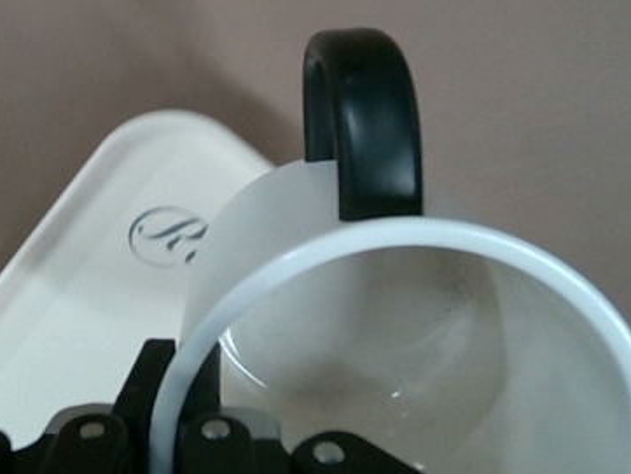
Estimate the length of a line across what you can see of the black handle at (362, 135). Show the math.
Actual size: about 3.9 cm
Edge pixels: (356, 28), (367, 219)
Apparent size = sqrt((367 - 356)^2 + (219 - 28)^2) = 191 px
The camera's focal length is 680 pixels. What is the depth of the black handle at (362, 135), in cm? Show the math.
Depth = focal length * actual size / apparent size = 680 * 3.9 / 191 = 13.9 cm
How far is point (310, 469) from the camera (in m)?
0.107
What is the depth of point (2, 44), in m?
0.251
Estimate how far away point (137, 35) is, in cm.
25.3
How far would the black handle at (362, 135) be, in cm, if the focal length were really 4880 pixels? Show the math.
Depth = focal length * actual size / apparent size = 4880 * 3.9 / 191 = 99.6 cm
